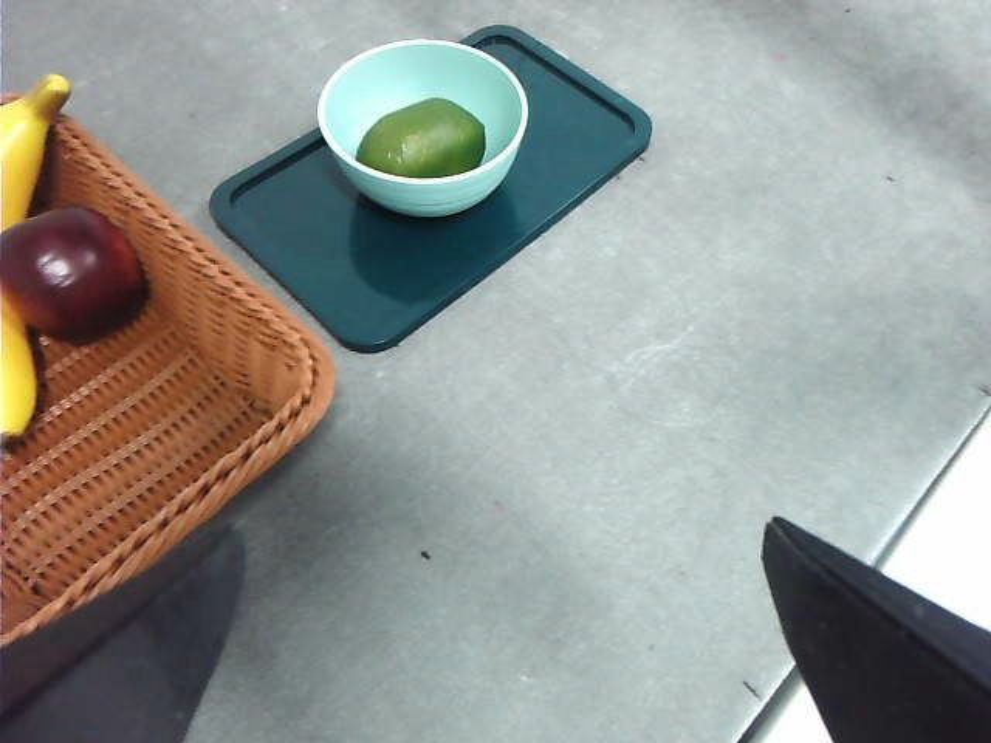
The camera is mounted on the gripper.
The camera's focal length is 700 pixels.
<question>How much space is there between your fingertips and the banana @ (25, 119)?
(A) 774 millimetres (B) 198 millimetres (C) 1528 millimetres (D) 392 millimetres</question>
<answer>D</answer>
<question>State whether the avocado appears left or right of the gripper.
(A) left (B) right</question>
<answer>A</answer>
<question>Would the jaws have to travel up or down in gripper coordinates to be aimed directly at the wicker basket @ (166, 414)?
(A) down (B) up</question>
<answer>A</answer>
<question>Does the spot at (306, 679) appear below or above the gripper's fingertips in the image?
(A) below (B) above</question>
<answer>A</answer>
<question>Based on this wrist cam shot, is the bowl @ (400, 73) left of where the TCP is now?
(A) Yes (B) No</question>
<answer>A</answer>
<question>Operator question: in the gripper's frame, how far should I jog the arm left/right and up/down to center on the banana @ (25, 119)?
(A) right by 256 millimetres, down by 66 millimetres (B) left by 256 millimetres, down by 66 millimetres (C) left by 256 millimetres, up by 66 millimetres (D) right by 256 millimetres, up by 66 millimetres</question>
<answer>C</answer>
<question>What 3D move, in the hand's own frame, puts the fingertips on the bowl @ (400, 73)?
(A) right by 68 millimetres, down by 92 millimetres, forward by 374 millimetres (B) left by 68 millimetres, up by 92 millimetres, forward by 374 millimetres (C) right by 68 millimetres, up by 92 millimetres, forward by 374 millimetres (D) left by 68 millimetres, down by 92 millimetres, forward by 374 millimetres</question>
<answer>B</answer>
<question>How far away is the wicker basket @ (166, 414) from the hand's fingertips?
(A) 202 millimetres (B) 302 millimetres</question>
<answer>B</answer>
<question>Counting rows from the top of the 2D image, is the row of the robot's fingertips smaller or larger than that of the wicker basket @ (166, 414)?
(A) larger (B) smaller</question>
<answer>A</answer>
